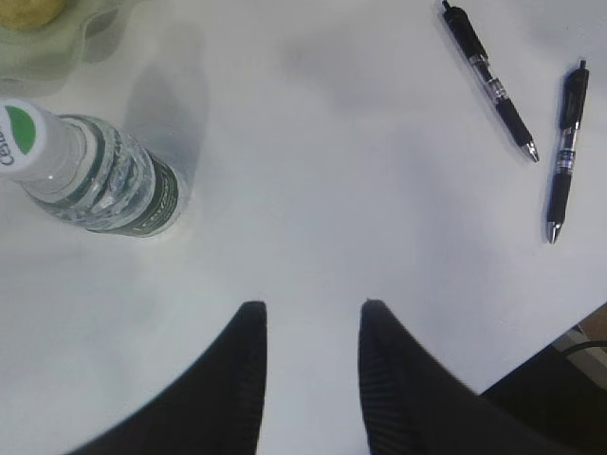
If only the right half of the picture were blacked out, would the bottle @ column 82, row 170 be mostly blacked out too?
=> no
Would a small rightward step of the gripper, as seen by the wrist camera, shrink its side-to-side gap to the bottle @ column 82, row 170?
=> no
